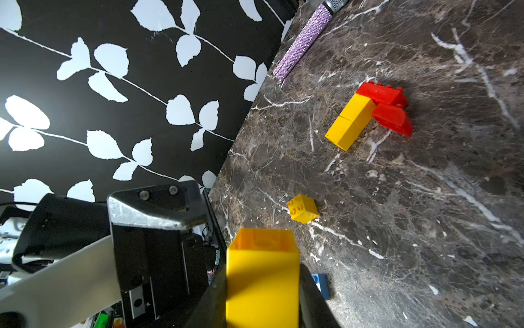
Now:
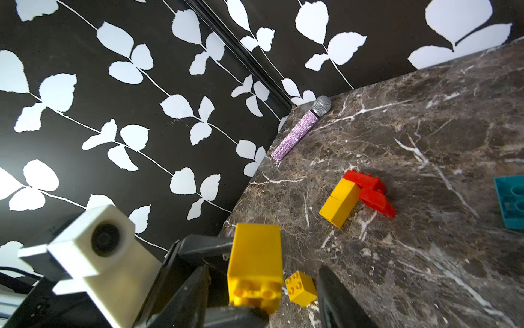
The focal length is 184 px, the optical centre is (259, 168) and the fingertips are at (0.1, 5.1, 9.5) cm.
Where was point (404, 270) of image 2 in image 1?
[410, 190]
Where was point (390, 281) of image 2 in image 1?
[393, 201]
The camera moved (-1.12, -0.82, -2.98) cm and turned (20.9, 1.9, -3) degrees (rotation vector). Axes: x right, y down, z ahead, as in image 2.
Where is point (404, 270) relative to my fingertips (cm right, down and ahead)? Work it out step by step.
Match in image 1: (410, 190)
Lens distortion: small
Corrected for the turn = (410, 190) rotated by (-20.9, -1.9, 3) degrees = (415, 272)
Shift in x = 415 - 404 = 11 px
Pixels from centre = 415 - 259 = 156 px
Depth = (focal length · move right - pixels from centre · move ahead) / shift = (184 · (-1.12) - 156 · (-2.98)) / 11 = (-206.08 - (-464.88)) / 11 = 258.8 / 11 = 23.5 cm
Right of the camera ≈ 18.6 cm
Down from the camera ≈ 12.2 cm
From the fingertips = (right, down, depth) - fingertips = (18.6, 12.2, 23.5) - (0.1, 5.1, 9.5) = (18.5, 7.1, 14.0) cm
Would the fingertips close on that exact spot? no
